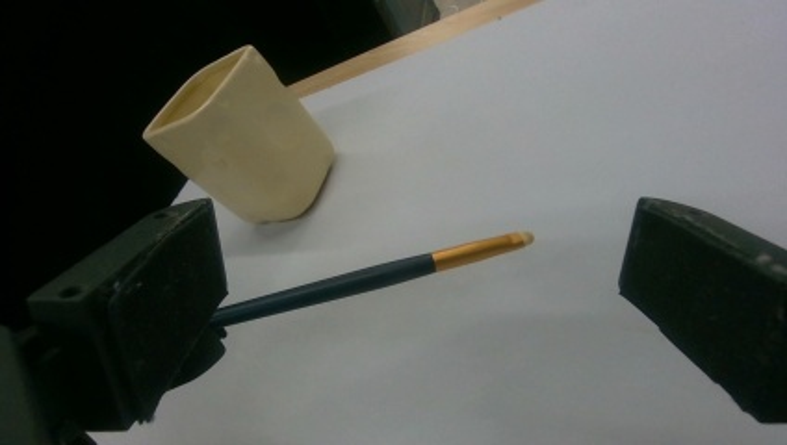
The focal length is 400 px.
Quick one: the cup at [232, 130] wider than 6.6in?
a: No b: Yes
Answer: a: No
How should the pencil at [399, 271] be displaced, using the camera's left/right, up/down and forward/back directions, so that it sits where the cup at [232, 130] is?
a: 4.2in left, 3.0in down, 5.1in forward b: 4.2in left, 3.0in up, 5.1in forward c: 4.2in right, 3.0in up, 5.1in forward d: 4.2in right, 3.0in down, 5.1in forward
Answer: b: 4.2in left, 3.0in up, 5.1in forward
